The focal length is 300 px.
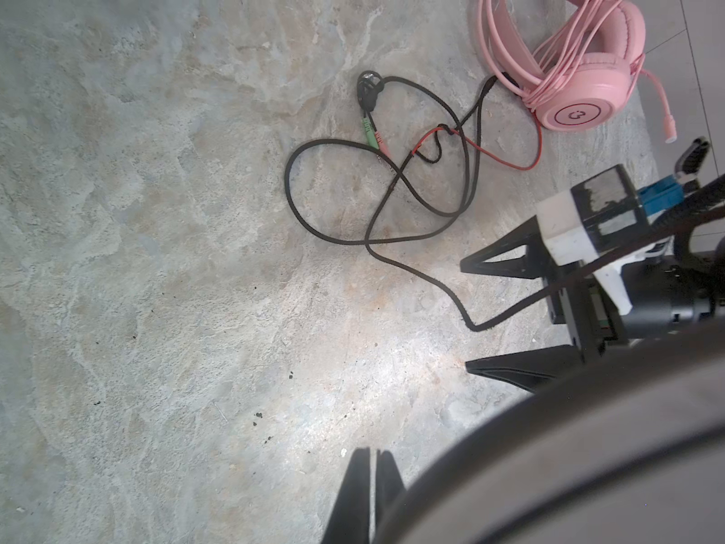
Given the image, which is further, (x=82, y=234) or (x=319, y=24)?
(x=319, y=24)

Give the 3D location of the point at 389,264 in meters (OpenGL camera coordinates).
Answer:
(0.032, 0.007, -0.363)

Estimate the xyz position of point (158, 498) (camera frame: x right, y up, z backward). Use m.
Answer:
(-0.188, -0.196, -0.275)

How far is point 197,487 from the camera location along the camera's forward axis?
0.285 metres

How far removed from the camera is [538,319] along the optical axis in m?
0.438

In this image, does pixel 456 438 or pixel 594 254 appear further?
pixel 456 438

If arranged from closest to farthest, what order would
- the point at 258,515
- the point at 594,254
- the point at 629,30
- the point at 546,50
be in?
the point at 594,254 < the point at 258,515 < the point at 629,30 < the point at 546,50

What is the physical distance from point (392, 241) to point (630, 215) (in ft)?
0.760

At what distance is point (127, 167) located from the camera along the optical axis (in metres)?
0.282

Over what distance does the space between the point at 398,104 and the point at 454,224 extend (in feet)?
0.502

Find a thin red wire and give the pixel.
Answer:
[518, 168]

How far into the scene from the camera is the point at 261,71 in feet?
1.068

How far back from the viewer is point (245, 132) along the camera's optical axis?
0.317 m

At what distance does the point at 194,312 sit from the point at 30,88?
0.212 metres

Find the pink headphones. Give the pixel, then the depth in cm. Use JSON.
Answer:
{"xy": [585, 94], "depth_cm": 37.3}

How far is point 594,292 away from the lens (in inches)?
8.16

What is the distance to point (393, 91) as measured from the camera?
0.376 m

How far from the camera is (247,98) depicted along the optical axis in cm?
32.0

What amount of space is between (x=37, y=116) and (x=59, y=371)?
19.9cm
